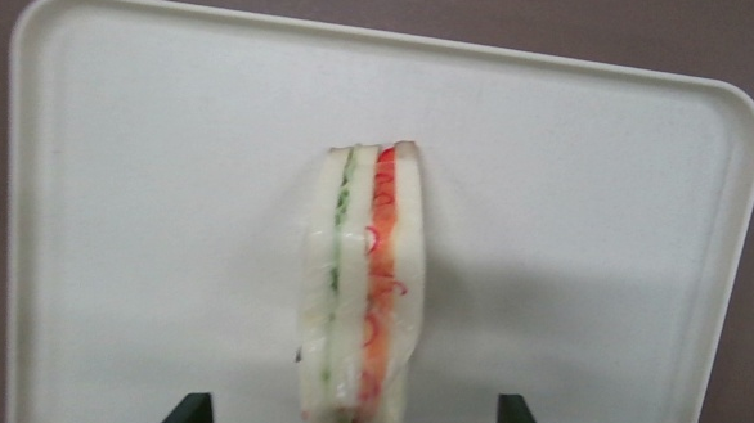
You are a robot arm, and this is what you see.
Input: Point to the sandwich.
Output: column 364, row 296
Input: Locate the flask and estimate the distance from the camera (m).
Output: No flask in view, so I can't say.
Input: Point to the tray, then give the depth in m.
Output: column 137, row 160, 0.263 m
